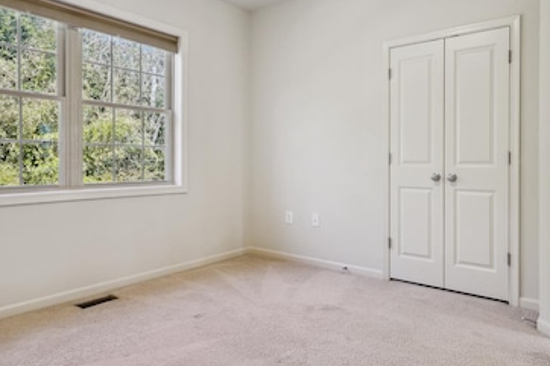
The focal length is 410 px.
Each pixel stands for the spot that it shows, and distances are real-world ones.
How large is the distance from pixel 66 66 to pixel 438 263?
10.9ft

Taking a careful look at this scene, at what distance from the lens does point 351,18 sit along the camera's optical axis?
12.2ft

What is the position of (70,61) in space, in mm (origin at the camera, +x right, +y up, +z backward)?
(-1570, 943, -3089)

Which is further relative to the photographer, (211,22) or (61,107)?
(211,22)

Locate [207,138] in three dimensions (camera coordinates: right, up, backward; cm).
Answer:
(-69, 46, -414)

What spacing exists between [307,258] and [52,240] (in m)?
2.30

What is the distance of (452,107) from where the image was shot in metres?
3.21

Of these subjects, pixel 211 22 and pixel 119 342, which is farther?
pixel 211 22

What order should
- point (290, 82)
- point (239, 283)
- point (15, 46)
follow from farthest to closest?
point (290, 82) → point (239, 283) → point (15, 46)

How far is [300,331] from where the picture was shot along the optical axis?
258cm

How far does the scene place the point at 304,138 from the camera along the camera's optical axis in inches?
163

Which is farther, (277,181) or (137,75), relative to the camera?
(277,181)

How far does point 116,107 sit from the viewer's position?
342cm

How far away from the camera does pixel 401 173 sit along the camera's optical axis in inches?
139

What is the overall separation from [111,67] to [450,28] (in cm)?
280

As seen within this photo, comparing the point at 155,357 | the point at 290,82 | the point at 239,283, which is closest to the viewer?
the point at 155,357

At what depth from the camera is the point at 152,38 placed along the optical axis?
361 cm

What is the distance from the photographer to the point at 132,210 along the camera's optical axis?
3493 mm

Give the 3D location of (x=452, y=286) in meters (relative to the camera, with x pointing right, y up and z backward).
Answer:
(1.42, -0.81, -3.31)

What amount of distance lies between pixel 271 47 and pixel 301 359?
3.22m

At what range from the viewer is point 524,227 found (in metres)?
2.93

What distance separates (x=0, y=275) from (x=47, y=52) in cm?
160

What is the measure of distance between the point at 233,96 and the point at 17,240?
245 centimetres
